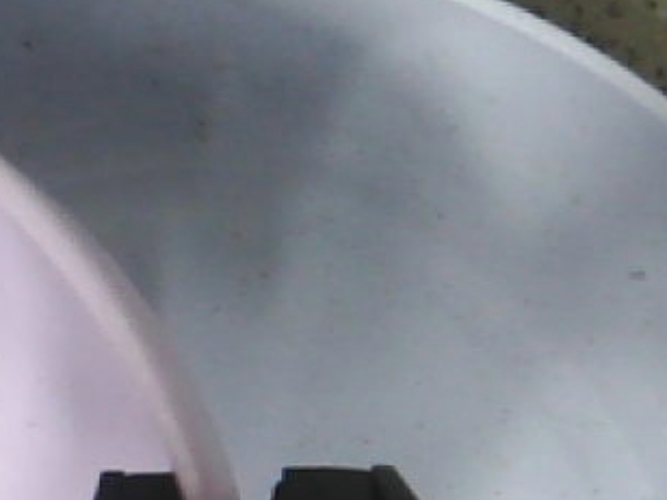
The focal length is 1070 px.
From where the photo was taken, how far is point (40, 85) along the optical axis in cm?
16.3

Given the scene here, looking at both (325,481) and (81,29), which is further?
(81,29)

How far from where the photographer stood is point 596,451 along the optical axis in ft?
0.535

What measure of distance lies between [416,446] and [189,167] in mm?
57

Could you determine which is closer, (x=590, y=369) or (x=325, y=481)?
(x=325, y=481)

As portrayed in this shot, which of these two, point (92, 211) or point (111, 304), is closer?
point (111, 304)

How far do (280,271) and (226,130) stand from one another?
0.024 m

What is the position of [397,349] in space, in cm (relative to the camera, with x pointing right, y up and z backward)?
(1.0, -1.6, -16.8)

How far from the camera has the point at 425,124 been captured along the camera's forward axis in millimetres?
162

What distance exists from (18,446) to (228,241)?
0.049 metres

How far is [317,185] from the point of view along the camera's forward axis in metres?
0.171

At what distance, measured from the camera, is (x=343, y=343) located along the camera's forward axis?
16.9 cm

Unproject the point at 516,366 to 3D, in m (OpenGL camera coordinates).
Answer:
(0.028, -0.018, -0.166)

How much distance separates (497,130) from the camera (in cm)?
15.7

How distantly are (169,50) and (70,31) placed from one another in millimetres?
15

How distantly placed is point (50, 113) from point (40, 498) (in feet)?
0.197

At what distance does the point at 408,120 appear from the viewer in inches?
6.38

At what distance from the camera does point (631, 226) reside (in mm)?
154

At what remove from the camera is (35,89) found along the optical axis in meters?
0.163

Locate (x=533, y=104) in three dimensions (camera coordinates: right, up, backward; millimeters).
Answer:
(28, 20, -153)

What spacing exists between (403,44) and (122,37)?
1.66 inches
